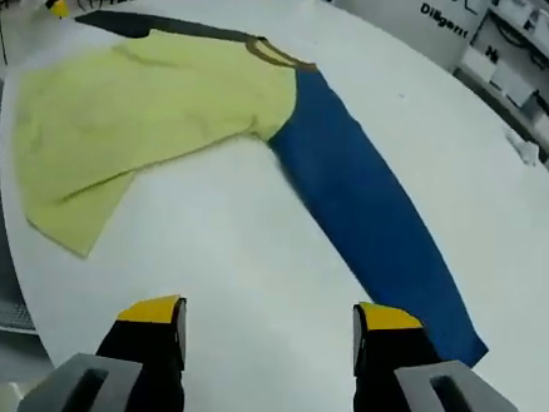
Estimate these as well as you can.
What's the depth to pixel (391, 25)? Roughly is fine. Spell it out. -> one hundred ninety-seven centimetres
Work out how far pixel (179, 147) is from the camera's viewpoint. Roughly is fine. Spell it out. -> twenty-three centimetres
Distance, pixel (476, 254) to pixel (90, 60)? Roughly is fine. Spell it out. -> fifty-nine centimetres
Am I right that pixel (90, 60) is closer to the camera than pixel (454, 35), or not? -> yes
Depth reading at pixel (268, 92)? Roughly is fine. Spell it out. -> thirty-one centimetres
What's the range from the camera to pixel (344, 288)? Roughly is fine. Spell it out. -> nineteen centimetres
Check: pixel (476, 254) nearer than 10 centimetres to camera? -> no
